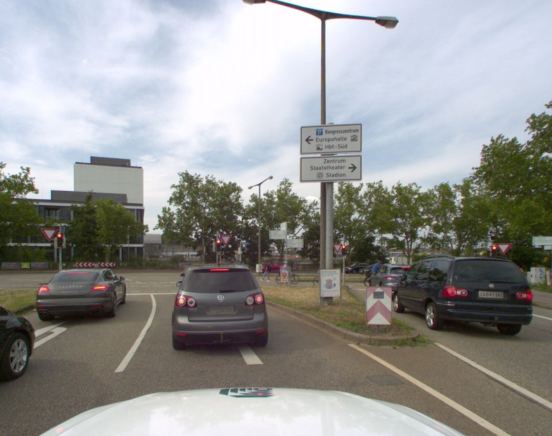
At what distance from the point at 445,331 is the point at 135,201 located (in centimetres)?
7396

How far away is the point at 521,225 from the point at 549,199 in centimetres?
358

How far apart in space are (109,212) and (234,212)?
17.4 metres

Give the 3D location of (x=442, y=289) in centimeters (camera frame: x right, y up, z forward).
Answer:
(358, -158, 738)

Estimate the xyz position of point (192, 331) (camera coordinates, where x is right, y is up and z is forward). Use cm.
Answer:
(-139, -183, 506)

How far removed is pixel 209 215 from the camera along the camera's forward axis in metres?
45.3

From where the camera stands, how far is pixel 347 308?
9.41 m

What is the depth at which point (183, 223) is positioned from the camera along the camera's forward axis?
42.5 meters

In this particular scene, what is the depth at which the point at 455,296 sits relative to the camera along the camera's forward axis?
7061 mm

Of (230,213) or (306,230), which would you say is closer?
(230,213)

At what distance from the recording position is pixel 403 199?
59.3 meters

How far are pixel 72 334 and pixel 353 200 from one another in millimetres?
51924

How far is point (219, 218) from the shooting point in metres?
41.8

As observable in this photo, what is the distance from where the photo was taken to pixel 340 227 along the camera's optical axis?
54521mm

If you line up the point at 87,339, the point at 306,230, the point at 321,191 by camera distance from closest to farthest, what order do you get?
1. the point at 87,339
2. the point at 321,191
3. the point at 306,230

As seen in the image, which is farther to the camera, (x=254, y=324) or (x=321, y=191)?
(x=321, y=191)

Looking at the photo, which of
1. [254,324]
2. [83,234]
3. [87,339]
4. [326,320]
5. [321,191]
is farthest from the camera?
[83,234]

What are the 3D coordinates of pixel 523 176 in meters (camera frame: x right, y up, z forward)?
(25.48, 3.90, 37.82)

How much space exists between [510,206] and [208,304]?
41.6 m

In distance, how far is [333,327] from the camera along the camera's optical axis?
700 centimetres

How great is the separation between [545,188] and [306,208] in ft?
83.6

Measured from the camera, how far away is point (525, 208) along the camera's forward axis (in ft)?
113

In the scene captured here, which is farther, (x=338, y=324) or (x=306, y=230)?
(x=306, y=230)
